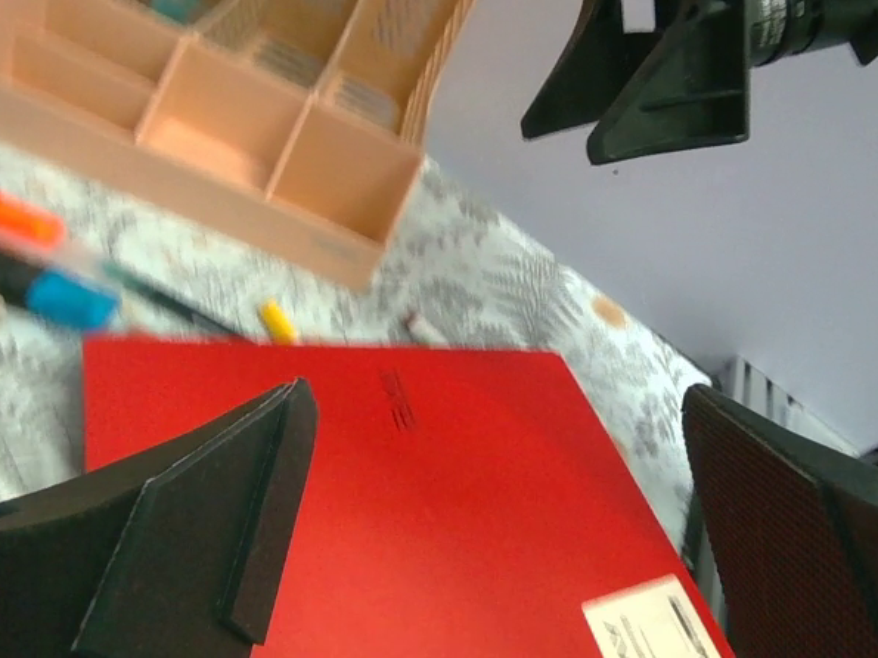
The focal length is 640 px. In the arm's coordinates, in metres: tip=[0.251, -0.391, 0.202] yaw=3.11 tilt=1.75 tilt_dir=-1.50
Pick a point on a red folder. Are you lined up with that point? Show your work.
Red folder: pixel (475, 524)
Spot straight below the gripper: below the image
Error right in the image ~ 0.083 m
Error up in the image ~ 0.087 m
Image right, in the arm's axes = (cos(yaw), sin(yaw)) = (cos(3.11), sin(3.11)) = (-1.000, 0.032)
Image up, in the arm's axes = (-sin(yaw), cos(yaw)) = (-0.032, -1.000)
Move = error right * image right + error up * image up = 0.083 * (-1.000, 0.032) + 0.087 * (-0.032, -1.000) = (-0.086, -0.084) m
Target = tip + move = (0.251, -0.391) + (-0.086, -0.084) = (0.165, -0.475) m
Length of the move = sqrt((-0.086)**2 + (-0.084)**2) = 0.120 m
Lined up (within 0.02 m)? 0.120 >= 0.02, so no
